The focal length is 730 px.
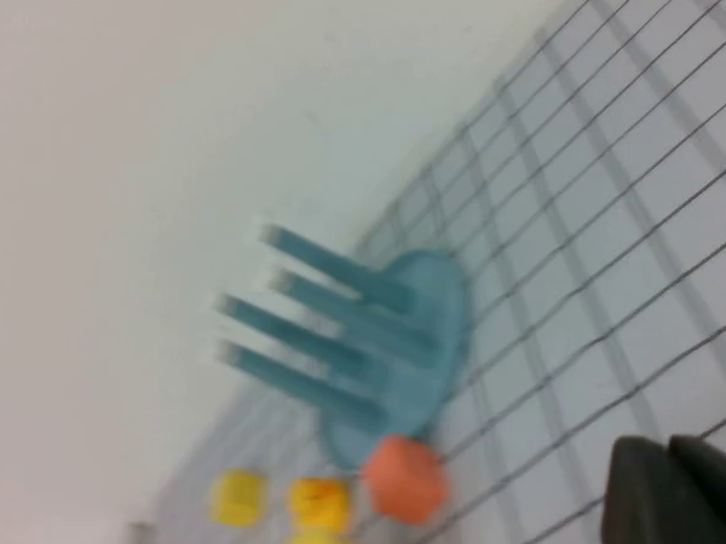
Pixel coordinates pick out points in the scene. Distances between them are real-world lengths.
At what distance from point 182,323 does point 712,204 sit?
0.49m

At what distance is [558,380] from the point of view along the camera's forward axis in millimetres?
387

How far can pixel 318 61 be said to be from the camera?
550mm

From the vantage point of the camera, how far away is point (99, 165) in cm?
58.4

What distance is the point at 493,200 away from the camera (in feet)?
1.66

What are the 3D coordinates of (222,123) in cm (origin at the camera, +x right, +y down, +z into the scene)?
(-11.0, -11.5, 57.3)

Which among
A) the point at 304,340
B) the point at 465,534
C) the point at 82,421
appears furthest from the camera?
the point at 82,421

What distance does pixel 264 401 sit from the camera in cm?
72.5

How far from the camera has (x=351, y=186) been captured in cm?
61.9

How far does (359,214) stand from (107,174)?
209mm

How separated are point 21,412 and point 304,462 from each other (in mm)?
343

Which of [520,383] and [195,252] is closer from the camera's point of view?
[520,383]

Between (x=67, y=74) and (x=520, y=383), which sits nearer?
(x=520, y=383)

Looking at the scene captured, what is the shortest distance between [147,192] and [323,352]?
0.672 feet

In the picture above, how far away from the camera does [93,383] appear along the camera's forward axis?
0.74 metres

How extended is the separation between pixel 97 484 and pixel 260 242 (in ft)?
1.66

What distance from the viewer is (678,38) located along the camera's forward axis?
427mm

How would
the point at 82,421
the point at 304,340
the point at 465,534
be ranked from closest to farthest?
the point at 465,534 → the point at 304,340 → the point at 82,421

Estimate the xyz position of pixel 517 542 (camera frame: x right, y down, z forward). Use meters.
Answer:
(0.077, 0.136, 0.367)

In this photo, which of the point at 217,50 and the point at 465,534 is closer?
the point at 465,534

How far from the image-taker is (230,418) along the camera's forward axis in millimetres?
787

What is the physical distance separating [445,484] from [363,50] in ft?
1.04

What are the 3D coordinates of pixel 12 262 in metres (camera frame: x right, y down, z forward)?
(-0.303, -0.008, 0.637)
